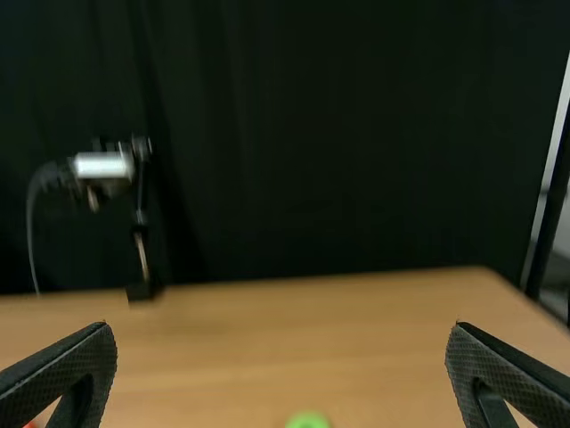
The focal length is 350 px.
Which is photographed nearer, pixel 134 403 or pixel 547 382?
pixel 547 382

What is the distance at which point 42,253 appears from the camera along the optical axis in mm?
804

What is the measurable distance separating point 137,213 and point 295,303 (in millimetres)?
355

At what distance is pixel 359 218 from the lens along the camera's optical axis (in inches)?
31.05

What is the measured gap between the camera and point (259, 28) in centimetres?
65.6

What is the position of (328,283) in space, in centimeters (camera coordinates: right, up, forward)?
(10.1, -14.0, 71.6)

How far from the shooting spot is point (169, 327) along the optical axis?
59.4 cm

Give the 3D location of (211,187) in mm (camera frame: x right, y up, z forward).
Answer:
(-148, 61, 758)

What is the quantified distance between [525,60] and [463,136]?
181mm

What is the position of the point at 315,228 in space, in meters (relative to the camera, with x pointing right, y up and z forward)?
(0.083, -0.030, 0.794)

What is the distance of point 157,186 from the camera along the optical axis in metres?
0.755

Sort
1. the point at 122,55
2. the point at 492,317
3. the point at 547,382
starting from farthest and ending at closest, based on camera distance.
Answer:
the point at 122,55 → the point at 492,317 → the point at 547,382

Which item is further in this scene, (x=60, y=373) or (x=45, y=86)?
(x=45, y=86)

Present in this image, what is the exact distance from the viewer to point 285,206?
0.776 metres

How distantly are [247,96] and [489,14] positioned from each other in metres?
0.493

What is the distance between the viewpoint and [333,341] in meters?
0.551

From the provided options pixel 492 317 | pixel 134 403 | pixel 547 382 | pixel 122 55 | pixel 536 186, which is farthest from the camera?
pixel 536 186

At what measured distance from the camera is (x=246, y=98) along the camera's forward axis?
0.697 m

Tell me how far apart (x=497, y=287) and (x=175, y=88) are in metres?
0.753

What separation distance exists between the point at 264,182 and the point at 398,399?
479 millimetres

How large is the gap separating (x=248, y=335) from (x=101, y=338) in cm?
50.8

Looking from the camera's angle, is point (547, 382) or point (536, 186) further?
point (536, 186)

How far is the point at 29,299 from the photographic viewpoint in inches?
27.34
